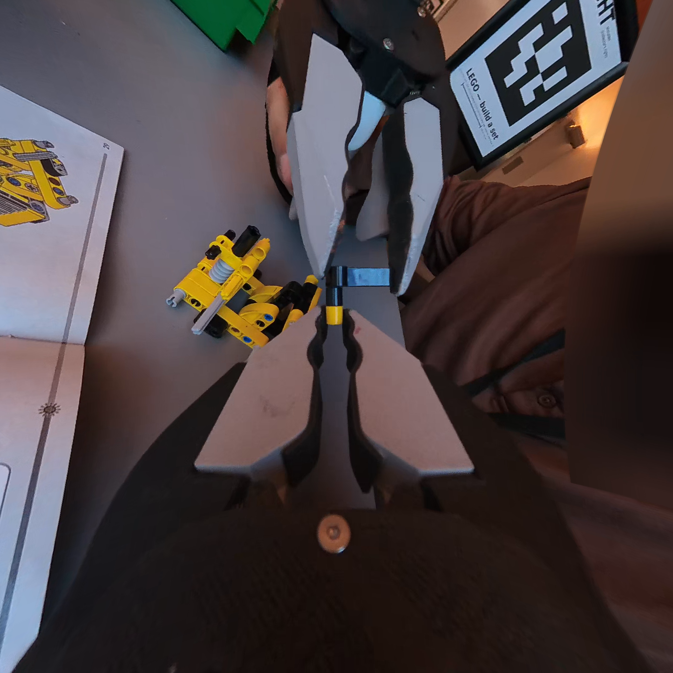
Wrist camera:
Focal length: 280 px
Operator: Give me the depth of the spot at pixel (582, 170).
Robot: Approximately 155.3 inches.
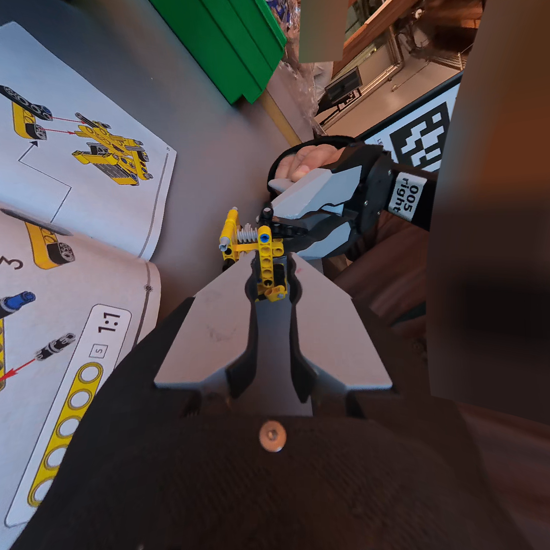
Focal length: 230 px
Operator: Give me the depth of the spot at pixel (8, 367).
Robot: Approximately 2.7 inches.
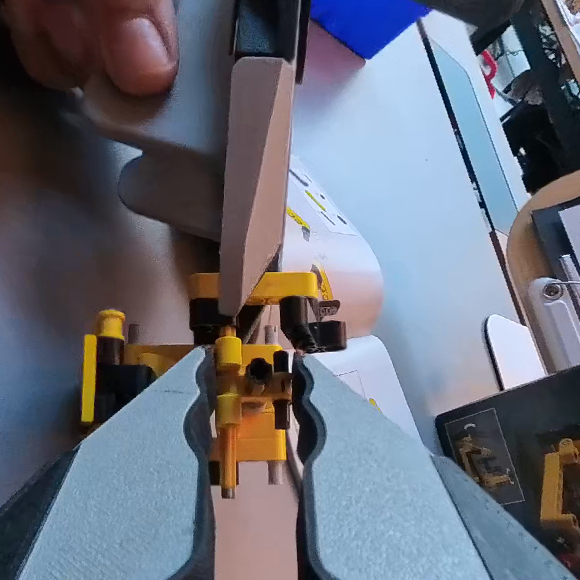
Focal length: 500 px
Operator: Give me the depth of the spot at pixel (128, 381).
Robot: Approximately 5.2 inches.
